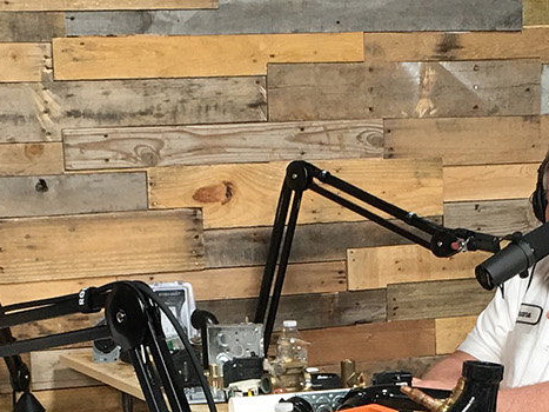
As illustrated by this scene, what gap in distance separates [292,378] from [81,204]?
113 cm

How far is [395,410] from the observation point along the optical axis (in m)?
2.78

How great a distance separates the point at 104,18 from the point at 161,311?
8.73 ft

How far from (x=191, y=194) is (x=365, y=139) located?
0.56m

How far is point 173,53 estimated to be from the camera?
418 cm

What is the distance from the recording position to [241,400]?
307cm

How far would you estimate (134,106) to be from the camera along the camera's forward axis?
4.16 m

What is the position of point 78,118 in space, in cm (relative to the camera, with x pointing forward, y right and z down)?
(412, -55, -25)

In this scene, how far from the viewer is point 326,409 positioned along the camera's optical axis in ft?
9.18

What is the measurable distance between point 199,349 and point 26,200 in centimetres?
78

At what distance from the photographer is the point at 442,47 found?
4.41m

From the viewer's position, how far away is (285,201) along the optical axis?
4.08 meters

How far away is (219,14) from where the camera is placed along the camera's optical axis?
4213 millimetres

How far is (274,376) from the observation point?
130 inches

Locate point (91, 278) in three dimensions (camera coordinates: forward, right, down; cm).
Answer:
(415, -52, 21)

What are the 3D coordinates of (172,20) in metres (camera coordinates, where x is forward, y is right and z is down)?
(4.17, -0.29, -0.53)

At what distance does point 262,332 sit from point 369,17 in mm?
1167
